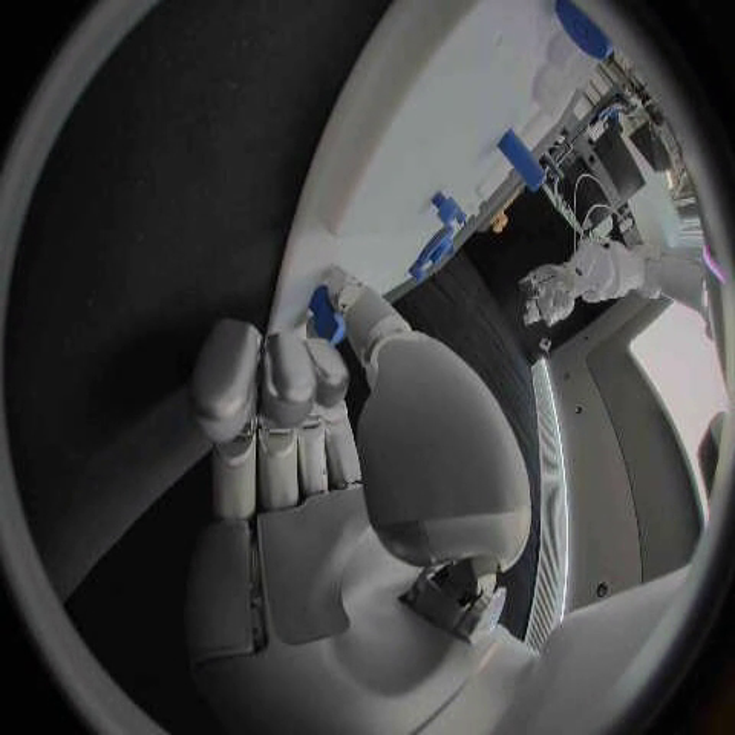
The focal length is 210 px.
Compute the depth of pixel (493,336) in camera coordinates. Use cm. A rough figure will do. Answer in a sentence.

Seen from the camera, pixel (493,336) lies at a depth of 177 centimeters.

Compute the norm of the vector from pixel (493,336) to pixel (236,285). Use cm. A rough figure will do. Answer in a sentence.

From pixel (493,336) to pixel (236,285) it is 218 centimeters.

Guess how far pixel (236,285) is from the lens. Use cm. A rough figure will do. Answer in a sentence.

In camera coordinates, pixel (236,285) has a depth of 8 centimeters.

